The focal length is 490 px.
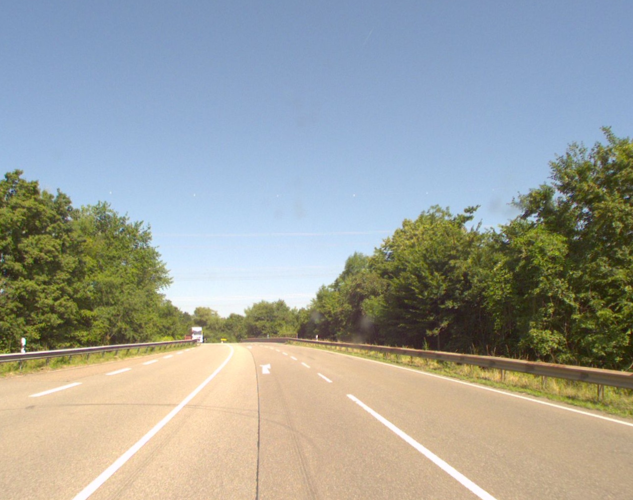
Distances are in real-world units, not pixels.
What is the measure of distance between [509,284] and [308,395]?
38.7 feet

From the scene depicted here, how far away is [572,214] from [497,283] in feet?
18.7

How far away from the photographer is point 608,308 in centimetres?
1818

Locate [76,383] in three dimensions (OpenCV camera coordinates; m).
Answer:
(-7.18, 3.89, 13.44)

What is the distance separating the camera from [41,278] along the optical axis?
33739 millimetres

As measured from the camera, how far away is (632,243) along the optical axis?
774 inches

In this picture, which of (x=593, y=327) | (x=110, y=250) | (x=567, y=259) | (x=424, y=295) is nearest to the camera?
(x=593, y=327)

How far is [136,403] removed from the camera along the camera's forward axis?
965 cm

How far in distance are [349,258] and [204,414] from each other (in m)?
55.4

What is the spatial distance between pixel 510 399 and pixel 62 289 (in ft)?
110

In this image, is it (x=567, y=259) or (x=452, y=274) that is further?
(x=452, y=274)

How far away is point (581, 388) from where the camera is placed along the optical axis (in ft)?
36.8

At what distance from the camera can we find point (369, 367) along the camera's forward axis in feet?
63.3

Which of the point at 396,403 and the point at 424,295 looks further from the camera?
the point at 424,295

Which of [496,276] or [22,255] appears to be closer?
[496,276]

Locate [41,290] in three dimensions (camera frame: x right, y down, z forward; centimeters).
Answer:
(-2013, 284, 3341)

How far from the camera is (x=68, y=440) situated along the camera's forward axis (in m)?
6.29

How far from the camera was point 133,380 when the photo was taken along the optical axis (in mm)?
14197

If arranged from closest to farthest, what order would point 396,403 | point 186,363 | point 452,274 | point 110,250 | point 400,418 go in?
point 400,418 → point 396,403 → point 186,363 → point 452,274 → point 110,250

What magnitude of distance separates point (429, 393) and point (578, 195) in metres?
11.6

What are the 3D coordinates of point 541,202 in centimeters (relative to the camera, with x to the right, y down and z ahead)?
(901, -175, 2150)

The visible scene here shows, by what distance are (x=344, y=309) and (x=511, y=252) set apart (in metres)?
32.8

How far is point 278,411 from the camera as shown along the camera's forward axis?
8.59 meters
